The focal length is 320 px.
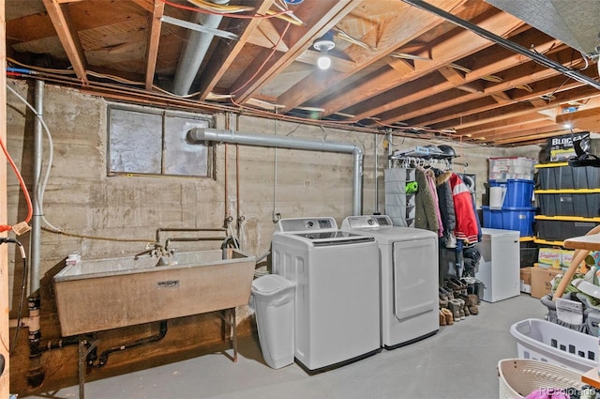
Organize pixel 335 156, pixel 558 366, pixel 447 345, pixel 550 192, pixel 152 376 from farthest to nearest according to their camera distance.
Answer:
pixel 550 192
pixel 335 156
pixel 447 345
pixel 152 376
pixel 558 366

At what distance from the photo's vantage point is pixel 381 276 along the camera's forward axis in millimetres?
2904

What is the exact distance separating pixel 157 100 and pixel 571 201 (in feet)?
17.3

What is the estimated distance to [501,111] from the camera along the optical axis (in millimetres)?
3514

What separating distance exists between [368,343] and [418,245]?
101cm

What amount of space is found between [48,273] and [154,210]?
89cm

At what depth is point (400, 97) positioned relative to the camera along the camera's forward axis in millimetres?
3021

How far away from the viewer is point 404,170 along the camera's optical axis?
3793 millimetres

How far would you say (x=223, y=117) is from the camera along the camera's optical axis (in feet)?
10.4

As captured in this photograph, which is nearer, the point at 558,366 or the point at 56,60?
the point at 558,366

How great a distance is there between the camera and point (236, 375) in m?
2.54

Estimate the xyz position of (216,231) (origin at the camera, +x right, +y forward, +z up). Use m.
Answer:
(-0.82, 3.09, -0.31)

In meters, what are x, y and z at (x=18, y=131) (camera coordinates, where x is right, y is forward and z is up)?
(-2.13, 2.38, 0.51)

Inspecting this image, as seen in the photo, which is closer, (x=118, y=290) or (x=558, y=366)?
(x=558, y=366)

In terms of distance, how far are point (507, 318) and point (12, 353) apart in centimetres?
468

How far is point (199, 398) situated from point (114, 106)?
7.99ft

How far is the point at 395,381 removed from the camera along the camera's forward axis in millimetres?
2420

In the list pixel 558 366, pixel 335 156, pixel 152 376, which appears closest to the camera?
pixel 558 366

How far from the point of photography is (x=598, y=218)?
399 centimetres

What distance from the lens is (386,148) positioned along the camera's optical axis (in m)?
4.26

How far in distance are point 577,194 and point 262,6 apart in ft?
15.9

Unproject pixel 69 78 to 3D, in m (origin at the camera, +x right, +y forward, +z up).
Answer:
(-1.77, 2.43, 0.93)

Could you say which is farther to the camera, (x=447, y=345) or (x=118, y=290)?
(x=447, y=345)
